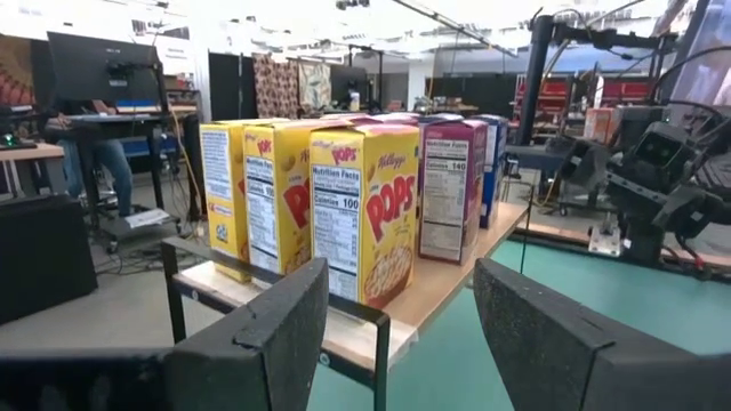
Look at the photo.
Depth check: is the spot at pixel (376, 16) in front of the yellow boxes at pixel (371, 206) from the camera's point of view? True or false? false
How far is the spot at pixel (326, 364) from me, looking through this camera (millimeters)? It's 220 mm away.
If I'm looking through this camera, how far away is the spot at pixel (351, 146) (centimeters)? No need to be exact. It's roughly 22 cm from the lens.
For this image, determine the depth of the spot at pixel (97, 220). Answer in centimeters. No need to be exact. It's 325 cm away.
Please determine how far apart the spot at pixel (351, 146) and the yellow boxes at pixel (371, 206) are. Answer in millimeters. Roughly 39 mm in a straight line.
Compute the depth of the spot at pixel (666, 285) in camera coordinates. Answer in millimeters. About 606 mm from the camera.
